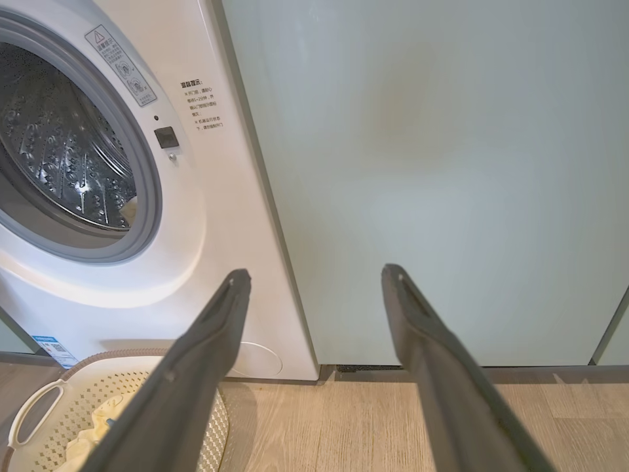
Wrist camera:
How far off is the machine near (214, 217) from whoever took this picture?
392 millimeters
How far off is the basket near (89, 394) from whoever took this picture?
558 millimeters
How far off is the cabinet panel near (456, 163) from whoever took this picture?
315 millimeters
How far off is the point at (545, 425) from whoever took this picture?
481 millimeters
